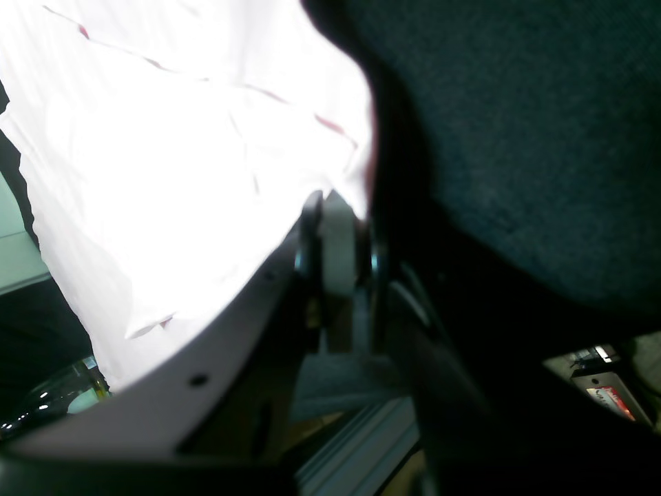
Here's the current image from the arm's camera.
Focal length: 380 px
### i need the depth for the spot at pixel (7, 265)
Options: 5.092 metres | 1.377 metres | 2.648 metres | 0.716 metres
0.716 metres

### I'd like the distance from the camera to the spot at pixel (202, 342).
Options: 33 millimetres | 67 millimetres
67 millimetres

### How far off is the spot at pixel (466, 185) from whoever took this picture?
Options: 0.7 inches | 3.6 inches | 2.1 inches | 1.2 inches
3.6 inches

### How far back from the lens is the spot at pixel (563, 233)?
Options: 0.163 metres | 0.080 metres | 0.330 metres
0.080 metres

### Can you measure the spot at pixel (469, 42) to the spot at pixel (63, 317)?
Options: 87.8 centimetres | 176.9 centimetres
87.8 centimetres

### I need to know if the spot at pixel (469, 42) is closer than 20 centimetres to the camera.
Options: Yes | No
Yes

